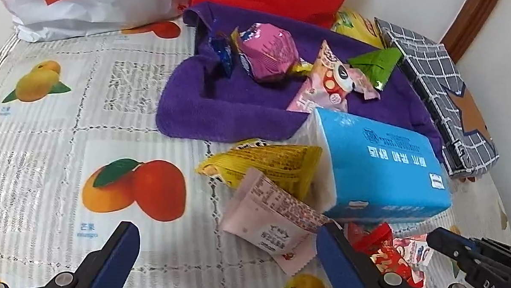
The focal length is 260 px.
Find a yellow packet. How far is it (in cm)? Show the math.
Pixel: (267, 162)
Opposite edges: (211, 155), (314, 174)
Apparent size = √((314 − 211)² + (174 − 155)²) = 105 px
Physical size ≈ 7.6 cm
Depth = focal length × physical size / apparent size = 260 × 7.6 / 105 = 18.8 cm
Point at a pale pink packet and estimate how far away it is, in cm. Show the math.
Pixel: (271, 222)
Opposite edges: (258, 247), (292, 196)
Apparent size = √((292 − 258)² + (247 − 196)²) = 61 px
Physical size ≈ 4.3 cm
Depth = focal length × physical size / apparent size = 260 × 4.3 / 61 = 18.3 cm
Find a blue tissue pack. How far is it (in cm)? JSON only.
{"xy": [381, 166], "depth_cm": 17.9}
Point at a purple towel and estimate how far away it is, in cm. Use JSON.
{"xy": [224, 111], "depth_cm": 21.0}
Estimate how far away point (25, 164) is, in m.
0.177
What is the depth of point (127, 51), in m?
0.278
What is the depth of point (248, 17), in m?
0.335
